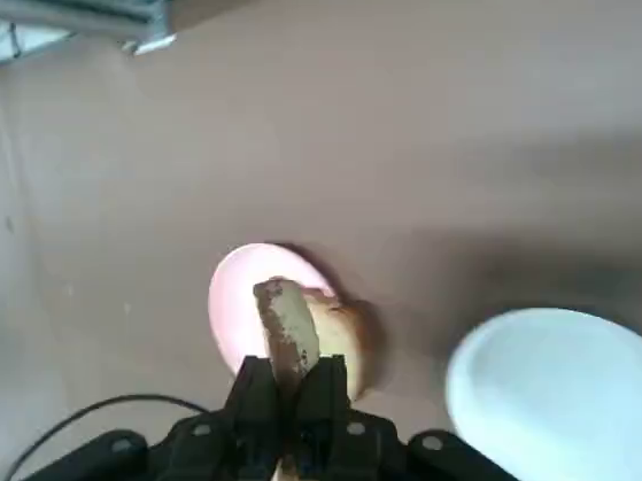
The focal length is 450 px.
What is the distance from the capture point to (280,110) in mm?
469

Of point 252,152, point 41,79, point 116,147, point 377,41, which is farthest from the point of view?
point 41,79

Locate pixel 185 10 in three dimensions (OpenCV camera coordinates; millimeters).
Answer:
(-157, -267, 511)

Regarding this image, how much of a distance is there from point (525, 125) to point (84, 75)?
609 mm

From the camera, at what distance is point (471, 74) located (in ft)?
1.174

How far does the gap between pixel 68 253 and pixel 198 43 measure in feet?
1.587

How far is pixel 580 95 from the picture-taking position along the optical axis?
1.050 ft

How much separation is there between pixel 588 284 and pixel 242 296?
0.371 meters

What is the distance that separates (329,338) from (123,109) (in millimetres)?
434

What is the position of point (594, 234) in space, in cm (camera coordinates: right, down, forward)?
(20.8, -0.4, 33.5)

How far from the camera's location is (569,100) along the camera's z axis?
32.5 centimetres

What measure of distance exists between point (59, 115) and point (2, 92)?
7.20 inches

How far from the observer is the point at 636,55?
0.297 meters

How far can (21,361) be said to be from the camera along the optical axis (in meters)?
1.029

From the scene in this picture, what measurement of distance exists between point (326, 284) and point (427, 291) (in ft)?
0.341

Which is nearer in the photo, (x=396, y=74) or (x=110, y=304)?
(x=396, y=74)

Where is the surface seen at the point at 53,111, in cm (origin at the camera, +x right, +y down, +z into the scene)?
(-43.2, -20.8, 71.3)

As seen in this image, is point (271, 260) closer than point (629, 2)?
No

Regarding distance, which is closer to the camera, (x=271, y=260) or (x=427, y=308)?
(x=427, y=308)

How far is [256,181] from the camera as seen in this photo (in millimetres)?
509

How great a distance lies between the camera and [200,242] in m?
0.586

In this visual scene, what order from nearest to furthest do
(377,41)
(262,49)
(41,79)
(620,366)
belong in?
(620,366), (377,41), (262,49), (41,79)

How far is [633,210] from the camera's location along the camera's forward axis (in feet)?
1.043
